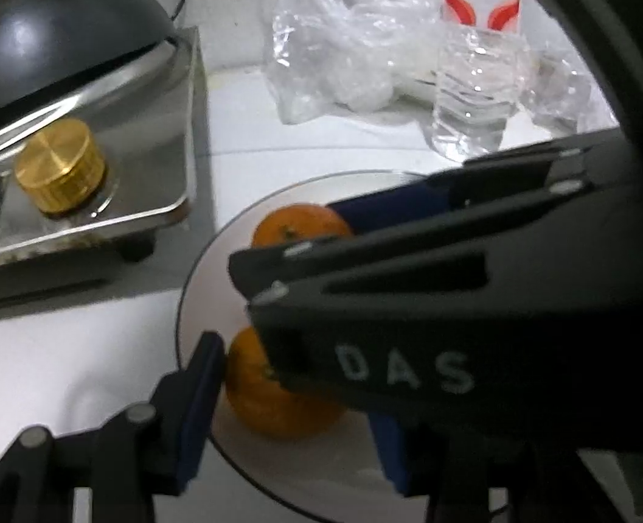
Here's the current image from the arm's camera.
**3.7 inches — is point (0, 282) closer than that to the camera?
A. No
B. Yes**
A. No

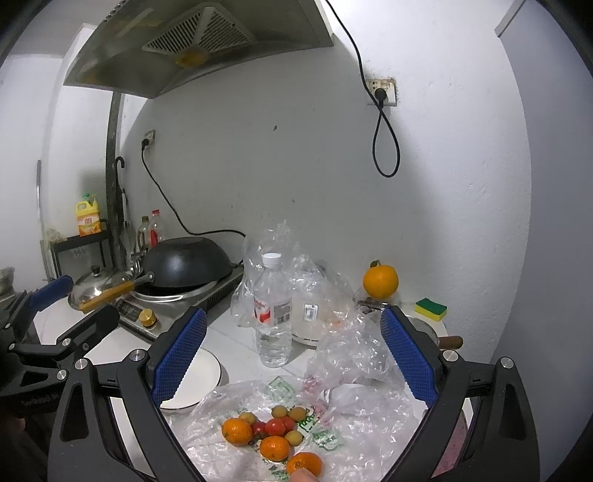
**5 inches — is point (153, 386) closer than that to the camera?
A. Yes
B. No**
A. Yes

